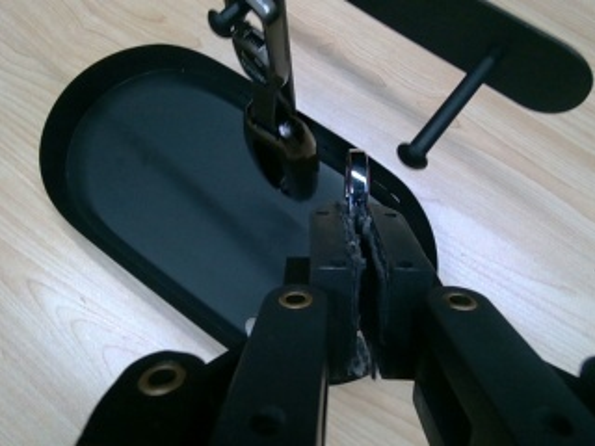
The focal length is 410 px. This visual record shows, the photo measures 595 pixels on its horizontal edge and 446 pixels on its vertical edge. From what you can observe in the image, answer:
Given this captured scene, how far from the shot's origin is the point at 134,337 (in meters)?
0.282

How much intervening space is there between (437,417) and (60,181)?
313 millimetres

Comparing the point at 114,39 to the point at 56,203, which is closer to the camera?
the point at 56,203

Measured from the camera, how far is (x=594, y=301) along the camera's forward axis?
0.269m

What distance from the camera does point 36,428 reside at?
0.890 ft

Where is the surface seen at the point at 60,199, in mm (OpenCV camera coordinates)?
(-170, -17, 299)

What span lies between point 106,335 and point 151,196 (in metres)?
0.102

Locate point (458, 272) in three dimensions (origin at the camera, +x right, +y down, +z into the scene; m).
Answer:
(0.114, 0.035, 0.280)

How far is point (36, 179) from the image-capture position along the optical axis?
1.035 feet

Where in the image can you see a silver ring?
(354, 183)

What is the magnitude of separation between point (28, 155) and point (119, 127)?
73mm

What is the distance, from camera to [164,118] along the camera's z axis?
0.320 metres

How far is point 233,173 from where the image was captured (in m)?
0.305

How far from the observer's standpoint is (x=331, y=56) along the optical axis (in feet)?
1.083

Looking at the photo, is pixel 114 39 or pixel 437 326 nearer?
pixel 437 326

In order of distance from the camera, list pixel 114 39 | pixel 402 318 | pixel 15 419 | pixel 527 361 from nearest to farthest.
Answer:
pixel 527 361
pixel 402 318
pixel 15 419
pixel 114 39

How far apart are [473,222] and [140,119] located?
26.4 cm

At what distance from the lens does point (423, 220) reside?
10.32 inches
